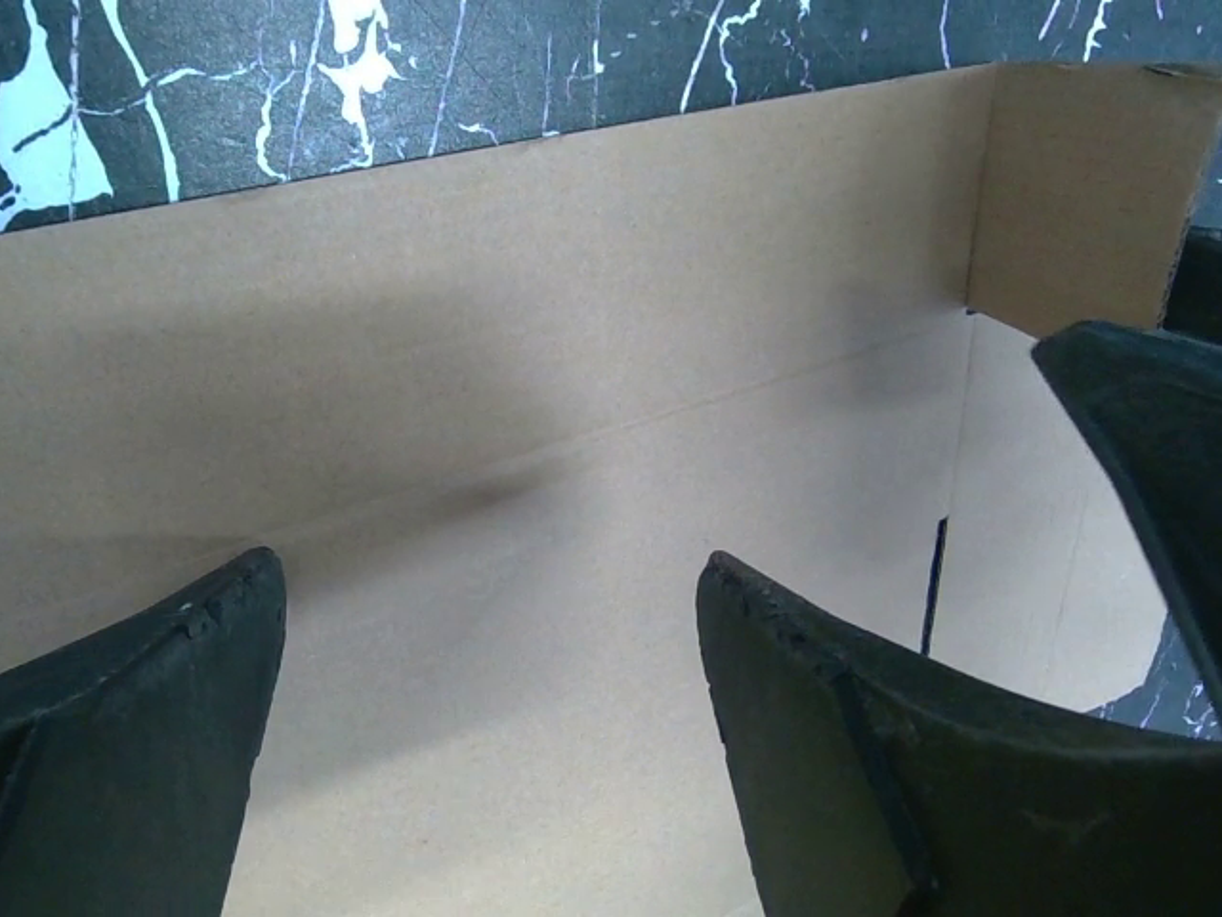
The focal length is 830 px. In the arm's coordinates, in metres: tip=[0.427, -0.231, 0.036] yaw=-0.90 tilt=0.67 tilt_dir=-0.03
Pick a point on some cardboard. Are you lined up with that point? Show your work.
Cardboard: pixel (501, 373)
Going straight down, the gripper lands at: (448, 526)
Gap right in the image: about 0.012 m
Gap up in the image: about 0.029 m
Image right, in the arm's axes = (cos(yaw), sin(yaw)) = (cos(-0.90), sin(-0.90)) = (0.622, -0.783)
Image up, in the arm's axes = (-sin(yaw), cos(yaw)) = (0.783, 0.622)
Move = gap right * image right + gap up * image up = 0.012 * (0.622, -0.783) + 0.029 * (0.783, 0.622) = (0.030, 0.009) m
New position = tip + move = (0.427, -0.231) + (0.030, 0.009) = (0.457, -0.222) m
Distance to move = sqrt(0.030^2 + 0.009^2) = 0.031 m
Lined up (within 0.02 m)? 0.031 >= 0.02, so no
